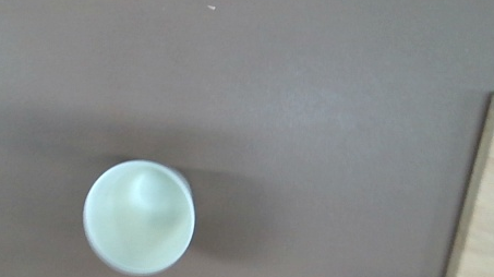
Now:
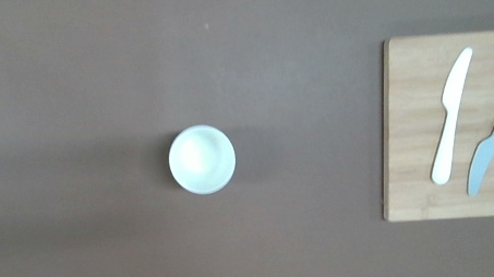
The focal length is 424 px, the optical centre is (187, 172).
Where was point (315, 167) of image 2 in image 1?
[331, 263]
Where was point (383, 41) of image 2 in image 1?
[492, 94]
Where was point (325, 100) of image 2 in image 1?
[373, 164]
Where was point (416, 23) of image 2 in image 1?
out of view
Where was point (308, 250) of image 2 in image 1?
out of view
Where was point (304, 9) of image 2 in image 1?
[374, 12]
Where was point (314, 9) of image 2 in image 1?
[390, 16]
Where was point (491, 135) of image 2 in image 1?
out of view
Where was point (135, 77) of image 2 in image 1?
[90, 60]
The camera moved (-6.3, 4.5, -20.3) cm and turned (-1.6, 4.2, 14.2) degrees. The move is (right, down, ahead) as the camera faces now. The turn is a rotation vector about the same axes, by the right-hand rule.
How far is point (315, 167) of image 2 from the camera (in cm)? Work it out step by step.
Match in image 1: (331, 263)
Lens distortion: small
Corrected for the turn = (331, 263) rotated by (1.6, -4.2, -14.2) degrees = (313, 216)
Disparity in y = 216 − 167 = 49 px
Pixels from centre = 216 − 172 = 44 px
Depth = (focal length × move down − pixels from centre × move ahead) / disparity = (424 × 4.5 − 44 × (-20.3)) / 49 = (1908 − (-893.2)) / 49 = 2801.2 / 49 = 57.2 cm
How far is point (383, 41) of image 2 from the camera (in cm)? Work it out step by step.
Match in image 1: (492, 94)
Lens distortion: small
Corrected for the turn = (492, 94) rotated by (1.6, -4.2, -14.2) degrees = (421, 20)
Disparity in x = 421 − 383 = 38 px
Pixels from centre = 421 − 187 = 234 px
Depth = (focal length × move right − pixels from centre × move ahead) / disparity = (424 × (-6.3) − 234 × (-20.3)) / 38 = (-2671.2 − (-4750.2)) / 38 = 2079 / 38 = 54.7 cm
